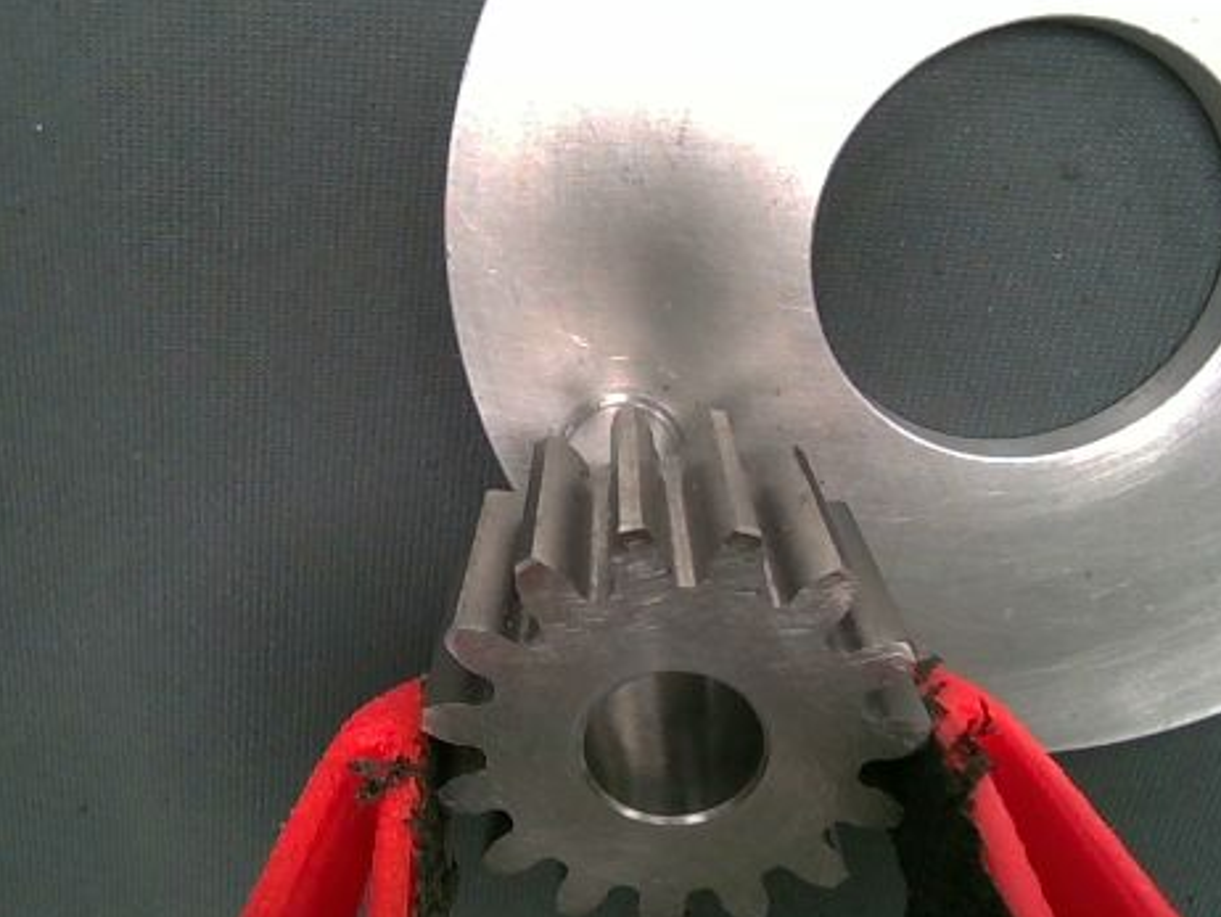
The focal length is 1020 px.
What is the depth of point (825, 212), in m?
0.121
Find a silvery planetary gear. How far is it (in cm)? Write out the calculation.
Pixel: (669, 730)
Opposite edges: (543, 442), (765, 901)
Apparent size = √((765 − 543)² + (901 − 442)²) = 510 px
Real size ≈ 4.7 cm
Depth = focal length × real size / apparent size = 1020 × 4.7 / 510 = 9.4 cm
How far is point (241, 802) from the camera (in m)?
0.160
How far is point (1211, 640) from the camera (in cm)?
12.9
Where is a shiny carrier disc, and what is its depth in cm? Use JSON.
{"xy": [646, 151], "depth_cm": 11.5}
